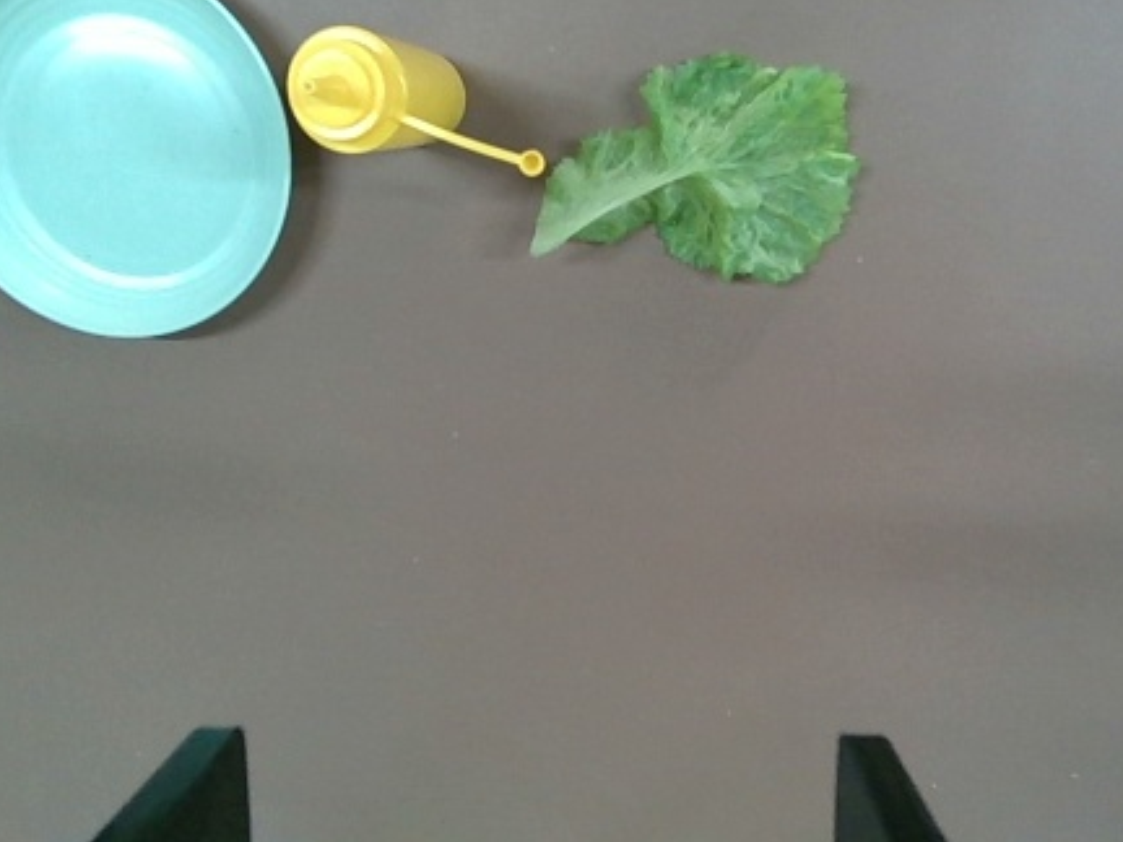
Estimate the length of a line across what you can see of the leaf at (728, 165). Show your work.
Physical size ≈ 13.9 cm
Opposite edges: (583, 148), (851, 181)
Apparent size = √((851 - 583)² + (181 - 148)²) = 270 px
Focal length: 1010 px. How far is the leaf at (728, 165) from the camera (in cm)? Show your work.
Depth = focal length · physical size / apparent size = 1010 · 13.9 / 270 = 52.0 cm
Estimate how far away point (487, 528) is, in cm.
59.1
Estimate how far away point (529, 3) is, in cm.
51.2
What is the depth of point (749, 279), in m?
0.543
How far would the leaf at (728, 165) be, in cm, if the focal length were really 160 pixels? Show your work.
Depth = focal length · physical size / apparent size = 160 · 13.9 / 270 = 8.2 cm
